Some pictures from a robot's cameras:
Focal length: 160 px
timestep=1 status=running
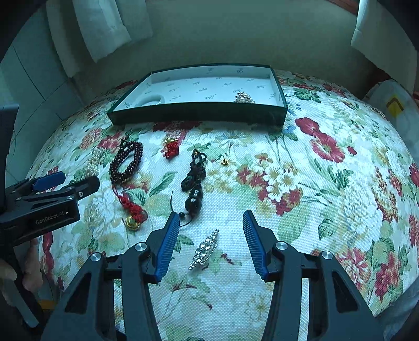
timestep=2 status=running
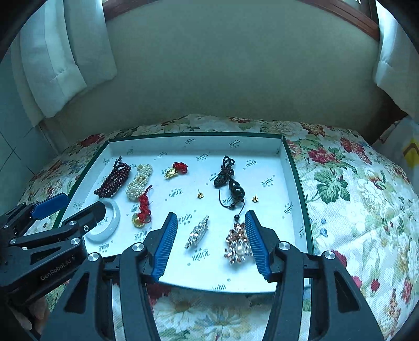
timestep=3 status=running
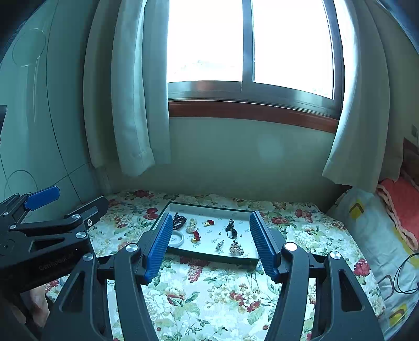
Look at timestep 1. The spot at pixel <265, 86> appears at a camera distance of 30 centimetres.
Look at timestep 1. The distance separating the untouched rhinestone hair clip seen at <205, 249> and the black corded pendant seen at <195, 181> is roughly 7 centimetres.
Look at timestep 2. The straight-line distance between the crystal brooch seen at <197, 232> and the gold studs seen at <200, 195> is 5 centimetres.
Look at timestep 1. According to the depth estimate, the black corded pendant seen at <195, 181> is 18 centimetres from the camera.
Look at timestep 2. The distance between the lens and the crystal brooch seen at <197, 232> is 17 centimetres.
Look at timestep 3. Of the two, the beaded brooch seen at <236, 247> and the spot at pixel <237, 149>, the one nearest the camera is the beaded brooch seen at <236, 247>.
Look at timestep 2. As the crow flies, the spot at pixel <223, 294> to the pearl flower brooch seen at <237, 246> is 5 centimetres.
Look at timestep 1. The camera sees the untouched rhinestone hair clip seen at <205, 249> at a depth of 13 centimetres.
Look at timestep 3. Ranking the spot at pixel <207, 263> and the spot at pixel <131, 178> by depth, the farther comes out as the spot at pixel <131, 178>.
